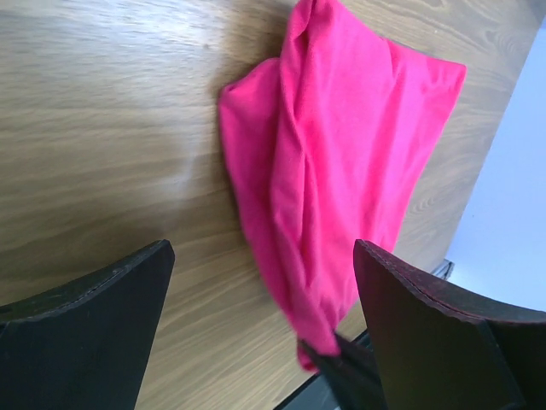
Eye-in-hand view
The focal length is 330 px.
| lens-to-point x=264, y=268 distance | 7.3 inches |
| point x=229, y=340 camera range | 9.2 inches |
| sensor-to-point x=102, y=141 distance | 4.8 inches |
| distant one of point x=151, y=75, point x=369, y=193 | point x=369, y=193 |
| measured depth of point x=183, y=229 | 6.5 inches |
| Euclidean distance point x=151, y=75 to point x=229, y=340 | 7.0 inches |
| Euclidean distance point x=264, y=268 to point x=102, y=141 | 4.1 inches |
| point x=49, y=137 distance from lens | 4.3 inches |
